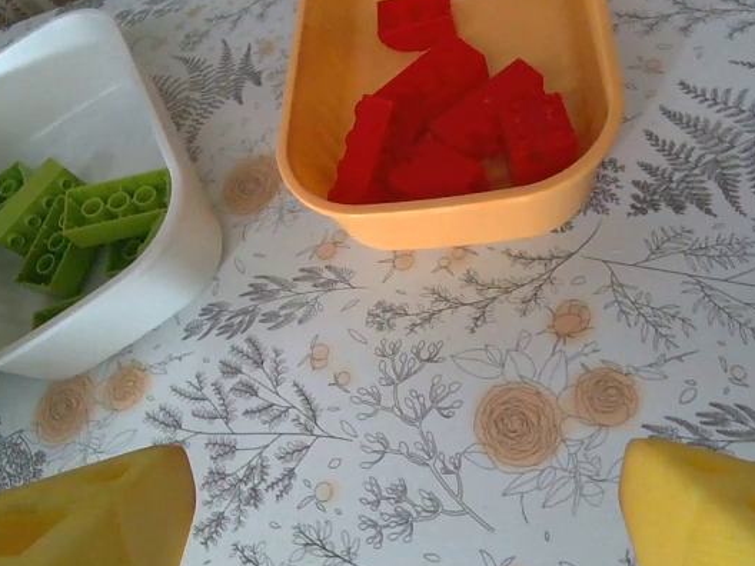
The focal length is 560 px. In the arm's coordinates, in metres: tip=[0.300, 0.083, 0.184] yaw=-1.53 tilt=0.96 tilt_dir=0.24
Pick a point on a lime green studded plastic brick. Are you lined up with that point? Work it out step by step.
Lime green studded plastic brick: at (16, 223)
Spot straight below the gripper: (516, 524)
Error right in the picture ≈ -0.294 m
Error up in the picture ≈ 0.181 m
Picture right, in the arm's axes = (cos(yaw), sin(yaw)) = (cos(-1.53), sin(-1.53)) = (0.041, -0.999)
Picture up, in the arm's axes = (-sin(yaw), cos(yaw)) = (0.999, 0.041)
Move = error right × picture right + error up × picture up = -0.294 × (0.041, -0.999) + 0.181 × (0.999, 0.041) = (0.169, 0.301) m
New position = tip + move = (0.300, 0.083) + (0.169, 0.301) = (0.469, 0.384) m
Length of the move = √(0.169² + 0.301²) = 0.345 m
Lined up (within 0.02 m)? 0.345 ≥ 0.02, so no
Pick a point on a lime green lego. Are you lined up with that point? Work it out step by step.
Lime green lego: at (57, 266)
Spot straight below the gripper: (516, 524)
Error right in the picture ≈ -0.262 m
Error up in the picture ≈ 0.151 m
Picture right, in the arm's axes = (cos(yaw), sin(yaw)) = (cos(-1.53), sin(-1.53)) = (0.041, -0.999)
Picture up, in the arm's axes = (-sin(yaw), cos(yaw)) = (0.999, 0.041)
Move = error right × picture right + error up × picture up = -0.262 × (0.041, -0.999) + 0.151 × (0.999, 0.041) = (0.140, 0.268) m
New position = tip + move = (0.300, 0.083) + (0.140, 0.268) = (0.440, 0.351) m
Length of the move = √(0.140² + 0.268²) = 0.302 m
Lined up (within 0.02 m)? 0.302 ≥ 0.02, so no
